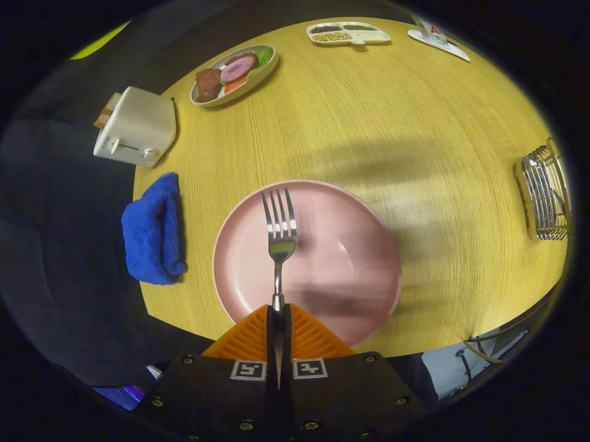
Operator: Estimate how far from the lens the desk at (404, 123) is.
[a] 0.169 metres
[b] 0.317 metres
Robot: [a] 0.169 metres
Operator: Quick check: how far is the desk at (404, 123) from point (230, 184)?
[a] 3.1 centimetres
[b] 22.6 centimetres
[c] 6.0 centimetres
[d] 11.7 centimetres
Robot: [b] 22.6 centimetres
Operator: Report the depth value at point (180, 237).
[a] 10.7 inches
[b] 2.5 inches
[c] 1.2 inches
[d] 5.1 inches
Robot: [a] 10.7 inches
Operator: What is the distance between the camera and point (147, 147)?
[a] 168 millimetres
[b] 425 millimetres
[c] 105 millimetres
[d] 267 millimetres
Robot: [d] 267 millimetres
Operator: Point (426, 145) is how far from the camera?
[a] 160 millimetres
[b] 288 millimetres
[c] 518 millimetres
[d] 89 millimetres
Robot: [a] 160 millimetres
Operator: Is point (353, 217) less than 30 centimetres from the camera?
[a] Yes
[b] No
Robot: [a] Yes
